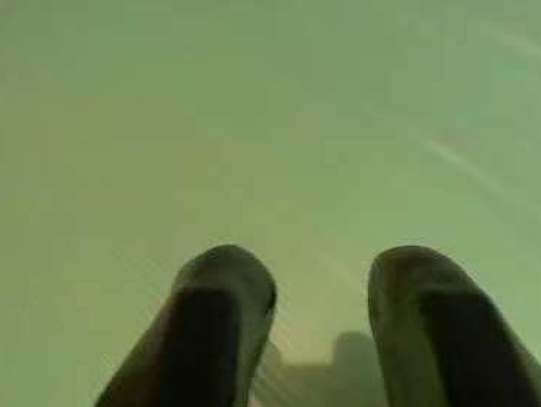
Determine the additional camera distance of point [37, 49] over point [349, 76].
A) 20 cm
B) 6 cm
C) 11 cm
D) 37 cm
B)
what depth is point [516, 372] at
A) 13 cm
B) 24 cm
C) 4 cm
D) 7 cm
D)
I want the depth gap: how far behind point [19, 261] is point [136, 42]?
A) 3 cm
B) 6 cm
B)
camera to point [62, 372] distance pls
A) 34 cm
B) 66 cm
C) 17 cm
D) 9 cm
C)
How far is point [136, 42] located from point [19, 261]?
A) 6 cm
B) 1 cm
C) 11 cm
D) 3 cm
C)
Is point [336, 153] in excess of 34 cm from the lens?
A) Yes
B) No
B)
